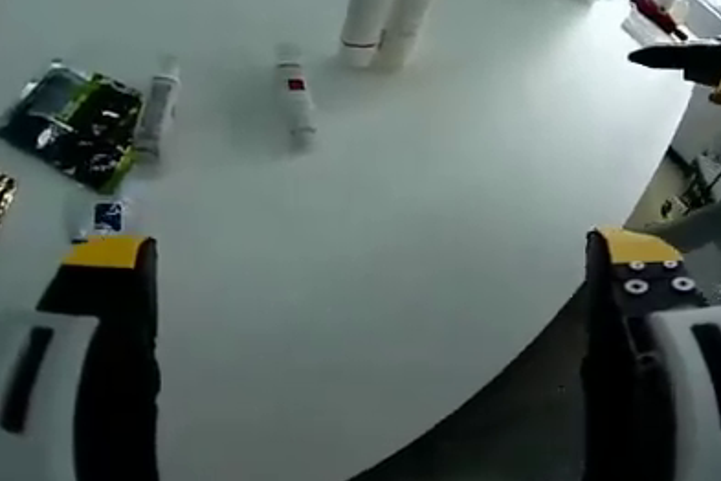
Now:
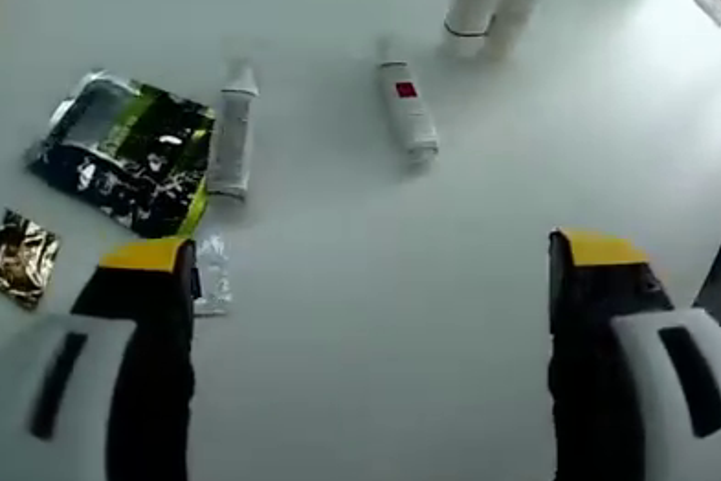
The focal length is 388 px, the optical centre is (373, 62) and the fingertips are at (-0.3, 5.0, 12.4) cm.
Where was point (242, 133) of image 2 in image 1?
[163, 107]
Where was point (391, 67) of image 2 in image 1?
[286, 67]
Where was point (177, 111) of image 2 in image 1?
[118, 93]
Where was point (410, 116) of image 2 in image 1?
[295, 105]
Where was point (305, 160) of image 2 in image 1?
[211, 134]
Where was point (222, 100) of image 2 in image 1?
[151, 84]
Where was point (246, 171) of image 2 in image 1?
[163, 134]
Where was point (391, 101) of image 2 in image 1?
[284, 94]
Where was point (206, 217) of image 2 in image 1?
[132, 172]
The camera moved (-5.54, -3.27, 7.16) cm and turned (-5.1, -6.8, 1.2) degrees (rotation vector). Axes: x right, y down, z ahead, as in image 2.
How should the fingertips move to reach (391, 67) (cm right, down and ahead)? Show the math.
Same point in image 1: (286, 67)
Lens distortion: small
Corrected for the turn = (286, 67) rotated by (5.1, 6.8, -1.2) degrees = (333, 34)
Disparity in x = 333 - 391 = -58 px
Pixels from centre = 333 - 373 = -40 px
Depth = (focal length * move right - pixels from centre * move ahead) / disparity = (388 * (-5.54) - (-40) * 7.16) / (-58) = (-2149.52 - (-286.4)) / (-58) = -1863.12 / (-58) = 32.1 cm
Right of the camera = (x - centre x) * depth / focal length = (391 - 373) * 32.1 / 388 = 1.5 cm
Down from the camera = (y - centre y) * depth / focal length = (67 - 62) * 32.1 / 388 = 0.4 cm
From the fingertips = (right, down, depth) - fingertips = (1.5, 0.4, 32.1) - (-0.3, 5.0, 12.4) = (1.8, -4.6, 19.7) cm
If I closed now, would that point be between the fingertips? no
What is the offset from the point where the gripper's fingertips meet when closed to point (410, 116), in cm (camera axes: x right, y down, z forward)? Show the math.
Same point in image 1: (295, 105)
Lens distortion: small
Corrected for the turn = (295, 105) rotated by (5.1, 6.8, -1.2) degrees = (343, 71)
Disparity in x = 343 - 410 = -67 px
Pixels from centre = 343 - 373 = -30 px
Depth = (focal length * move right - pixels from centre * move ahead) / disparity = (388 * (-5.54) - (-30) * 7.16) / (-67) = (-2149.52 - (-214.8)) / (-67) = -1934.72 / (-67) = 28.9 cm
Right of the camera = (x - centre x) * depth / focal length = (410 - 373) * 28.9 / 388 = 2.8 cm
Down from the camera = (y - centre y) * depth / focal length = (116 - 62) * 28.9 / 388 = 4.0 cm
From the fingertips = (right, down, depth) - fingertips = (2.8, 4.0, 28.9) - (-0.3, 5.0, 12.4) = (3.1, -1.0, 16.5) cm
If I closed now, would that point be between the fingertips? no
